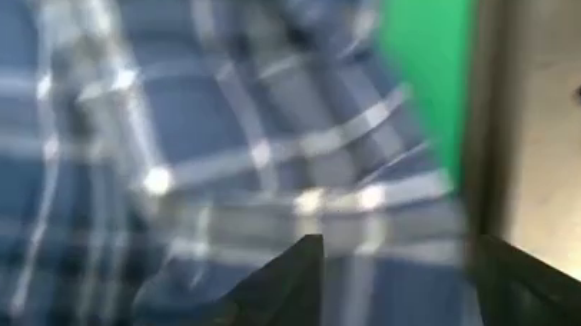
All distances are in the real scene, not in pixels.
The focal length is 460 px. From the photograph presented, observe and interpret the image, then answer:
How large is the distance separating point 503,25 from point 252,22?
81mm

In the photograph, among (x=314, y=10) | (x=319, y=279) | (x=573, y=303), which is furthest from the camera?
(x=314, y=10)

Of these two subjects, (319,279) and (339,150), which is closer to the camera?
(319,279)

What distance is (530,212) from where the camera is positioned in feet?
3.00

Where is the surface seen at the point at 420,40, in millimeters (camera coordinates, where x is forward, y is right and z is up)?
(149, 43, 40)

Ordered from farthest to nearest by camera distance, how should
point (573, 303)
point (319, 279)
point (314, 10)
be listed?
point (314, 10) → point (319, 279) → point (573, 303)

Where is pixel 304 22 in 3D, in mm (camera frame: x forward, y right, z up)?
(144, 5, 43)

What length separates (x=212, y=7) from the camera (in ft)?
0.48

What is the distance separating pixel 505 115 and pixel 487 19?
3.2cm

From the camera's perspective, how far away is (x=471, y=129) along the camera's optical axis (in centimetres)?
15.0

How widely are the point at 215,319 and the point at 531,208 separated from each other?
0.99 meters

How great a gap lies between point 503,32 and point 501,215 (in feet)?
0.20

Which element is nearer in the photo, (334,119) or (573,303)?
(573,303)

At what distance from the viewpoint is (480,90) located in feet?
0.48

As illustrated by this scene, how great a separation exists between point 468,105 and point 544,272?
83 millimetres

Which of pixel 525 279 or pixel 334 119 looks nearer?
pixel 525 279

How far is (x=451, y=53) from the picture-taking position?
0.485 ft

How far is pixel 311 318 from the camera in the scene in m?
0.09

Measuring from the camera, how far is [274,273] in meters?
0.08

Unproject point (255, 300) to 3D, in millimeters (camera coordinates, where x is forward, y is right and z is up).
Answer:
(71, -5, -21)

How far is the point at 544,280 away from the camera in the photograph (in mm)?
74

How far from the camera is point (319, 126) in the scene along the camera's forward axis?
0.15 meters

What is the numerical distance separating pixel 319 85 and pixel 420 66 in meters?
0.03
